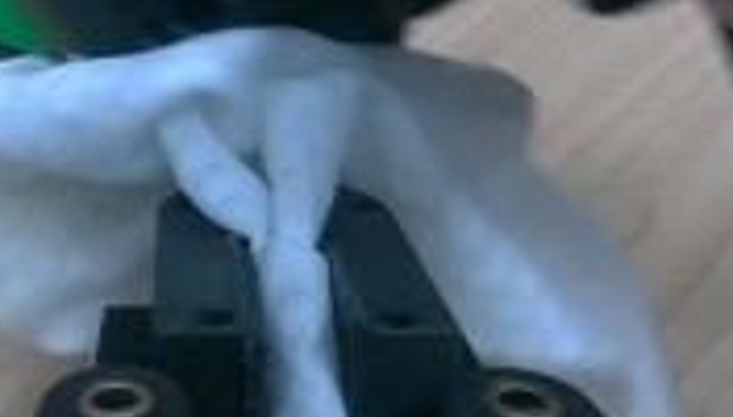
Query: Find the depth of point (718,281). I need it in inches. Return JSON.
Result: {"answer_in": 8.2}
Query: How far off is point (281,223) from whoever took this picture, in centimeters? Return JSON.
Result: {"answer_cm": 9.0}
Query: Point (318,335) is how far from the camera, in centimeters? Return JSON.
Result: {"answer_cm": 8.5}
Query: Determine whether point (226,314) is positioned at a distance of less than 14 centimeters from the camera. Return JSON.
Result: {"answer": true}
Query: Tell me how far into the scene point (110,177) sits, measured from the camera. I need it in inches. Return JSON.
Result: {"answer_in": 3.7}
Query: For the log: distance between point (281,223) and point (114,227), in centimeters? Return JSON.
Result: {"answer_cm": 2.2}
